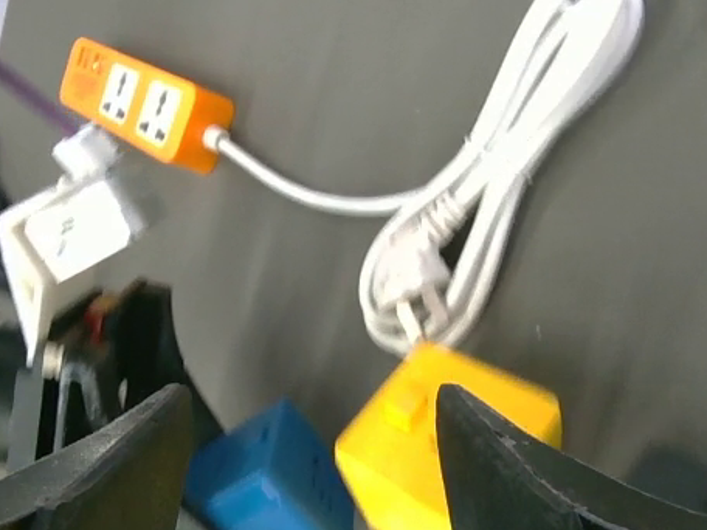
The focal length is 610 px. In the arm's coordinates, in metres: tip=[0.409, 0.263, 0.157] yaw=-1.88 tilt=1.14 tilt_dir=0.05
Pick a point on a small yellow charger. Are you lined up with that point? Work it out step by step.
Small yellow charger: at (385, 450)
Where the gripper would land if lowered vertically: (512, 401)
Gap right in the picture ~ -0.019 m
Gap up in the picture ~ -0.017 m
Picture right, in the arm's axes = (cos(yaw), sin(yaw)) = (cos(-1.88), sin(-1.88)) = (-0.304, -0.953)
Picture up, in the arm's axes = (-sin(yaw), cos(yaw)) = (0.953, -0.304)
Move = gap right * picture right + gap up * picture up = -0.019 * (-0.304, -0.953) + (-0.017) * (0.953, -0.304) = (-0.010, 0.023) m
Target = tip + move = (0.409, 0.263) + (-0.010, 0.023) = (0.399, 0.286) m
Length of the move = sqrt((-0.010)**2 + 0.023**2) = 0.025 m
Lined up (within 0.02 m)? 0.025 >= 0.02, so no
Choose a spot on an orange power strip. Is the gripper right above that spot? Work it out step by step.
Orange power strip: at (154, 109)
Where the gripper would land if lowered vertically: (512, 401)
Gap right in the picture ~ -0.203 m
Gap up in the picture ~ 0.176 m
Picture right, in the arm's axes = (cos(yaw), sin(yaw)) = (cos(-1.88), sin(-1.88)) = (-0.304, -0.953)
Picture up, in the arm's axes = (-sin(yaw), cos(yaw)) = (0.953, -0.304)
Move = gap right * picture right + gap up * picture up = -0.203 * (-0.304, -0.953) + 0.176 * (0.953, -0.304) = (0.229, 0.140) m
Target = tip + move = (0.409, 0.263) + (0.229, 0.140) = (0.638, 0.403) m
Length of the move = sqrt(0.229**2 + 0.140**2) = 0.268 m
Lined up (within 0.02 m)? 0.268 >= 0.02, so no
